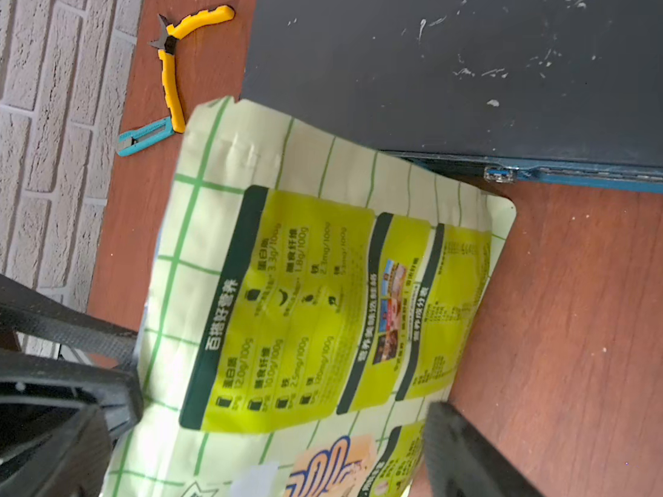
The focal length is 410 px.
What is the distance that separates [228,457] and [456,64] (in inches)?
8.78

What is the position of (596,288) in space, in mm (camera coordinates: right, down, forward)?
(136, 17, 243)

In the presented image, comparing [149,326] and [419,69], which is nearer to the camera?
[149,326]

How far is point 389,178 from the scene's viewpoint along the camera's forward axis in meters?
0.163

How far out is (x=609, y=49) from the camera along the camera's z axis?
203 mm

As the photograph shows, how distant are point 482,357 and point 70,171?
2.080 ft

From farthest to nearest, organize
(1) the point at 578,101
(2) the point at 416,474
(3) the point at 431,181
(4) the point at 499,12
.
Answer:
(2) the point at 416,474
(4) the point at 499,12
(1) the point at 578,101
(3) the point at 431,181

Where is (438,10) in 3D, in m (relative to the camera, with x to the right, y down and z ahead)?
(0.065, -0.138, 0.249)

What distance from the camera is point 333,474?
18.9cm

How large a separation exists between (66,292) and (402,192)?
0.679 metres

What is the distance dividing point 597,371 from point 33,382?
10.10 inches

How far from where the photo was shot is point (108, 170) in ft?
2.135

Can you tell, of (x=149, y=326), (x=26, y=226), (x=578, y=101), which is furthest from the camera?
(x=26, y=226)

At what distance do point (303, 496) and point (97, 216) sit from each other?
634mm

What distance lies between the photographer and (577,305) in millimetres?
247

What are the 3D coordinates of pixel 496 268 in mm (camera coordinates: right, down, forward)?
(97, 9, 270)

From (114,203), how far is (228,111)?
57.3 cm

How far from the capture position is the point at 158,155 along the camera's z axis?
1.686ft

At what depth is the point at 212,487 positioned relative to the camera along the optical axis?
0.428ft

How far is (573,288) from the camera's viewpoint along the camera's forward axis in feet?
0.816

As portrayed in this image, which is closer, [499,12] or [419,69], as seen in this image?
[499,12]

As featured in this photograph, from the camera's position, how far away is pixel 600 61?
0.674ft

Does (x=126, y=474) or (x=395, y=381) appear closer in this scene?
(x=126, y=474)
